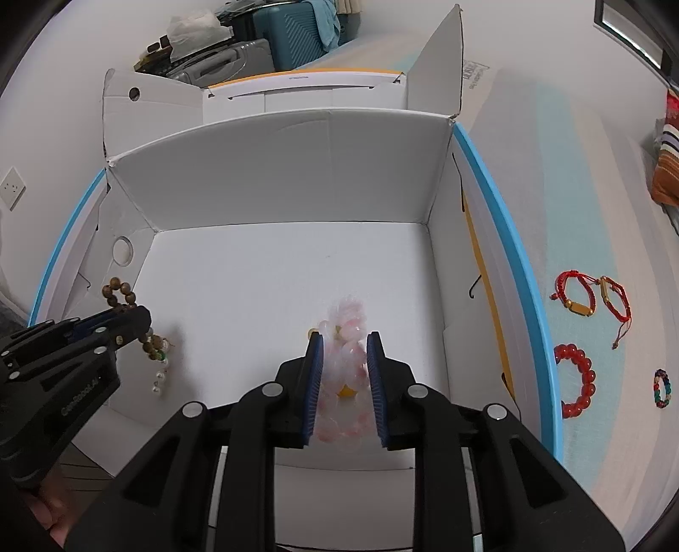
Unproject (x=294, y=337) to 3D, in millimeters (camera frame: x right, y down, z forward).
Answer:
(-41, 48, 199)

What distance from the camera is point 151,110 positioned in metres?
0.214

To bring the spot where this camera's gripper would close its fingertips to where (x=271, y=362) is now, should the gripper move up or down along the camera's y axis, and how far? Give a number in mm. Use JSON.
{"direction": "down", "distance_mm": 30}

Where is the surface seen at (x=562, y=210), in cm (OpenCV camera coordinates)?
(31.0, -9.5, 27.2)

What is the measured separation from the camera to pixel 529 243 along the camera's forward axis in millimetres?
240

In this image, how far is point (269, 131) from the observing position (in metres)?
0.172

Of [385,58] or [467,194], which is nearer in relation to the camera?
[467,194]

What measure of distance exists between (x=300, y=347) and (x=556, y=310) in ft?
0.801

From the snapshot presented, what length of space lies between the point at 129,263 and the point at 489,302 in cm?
33.6

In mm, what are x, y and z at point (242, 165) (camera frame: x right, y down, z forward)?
(-90, -95, 198)

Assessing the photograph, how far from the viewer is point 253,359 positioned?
191 millimetres

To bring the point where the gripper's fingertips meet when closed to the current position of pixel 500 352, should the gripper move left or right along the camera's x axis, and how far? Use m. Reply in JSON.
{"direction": "right", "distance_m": 0.073}

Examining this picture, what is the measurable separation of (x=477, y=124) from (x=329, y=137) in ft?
1.295

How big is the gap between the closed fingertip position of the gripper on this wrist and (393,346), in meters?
0.075

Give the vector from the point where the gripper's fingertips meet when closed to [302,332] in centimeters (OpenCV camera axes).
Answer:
(-3.5, 0.7, 7.2)

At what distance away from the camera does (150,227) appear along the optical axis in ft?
0.832

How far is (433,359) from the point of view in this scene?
18.7 cm

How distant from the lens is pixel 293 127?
0.556 ft

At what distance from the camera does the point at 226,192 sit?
222mm

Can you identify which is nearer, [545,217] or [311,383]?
[311,383]

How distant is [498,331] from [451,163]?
0.126 metres

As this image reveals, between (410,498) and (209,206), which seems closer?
(410,498)

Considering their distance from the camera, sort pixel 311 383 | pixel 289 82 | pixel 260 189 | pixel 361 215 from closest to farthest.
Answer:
pixel 311 383 → pixel 260 189 → pixel 361 215 → pixel 289 82

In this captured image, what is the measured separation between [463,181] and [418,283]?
9.8cm

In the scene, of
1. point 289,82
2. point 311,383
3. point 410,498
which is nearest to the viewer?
point 311,383

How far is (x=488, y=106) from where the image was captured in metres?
0.457

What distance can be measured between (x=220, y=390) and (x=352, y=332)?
135 mm
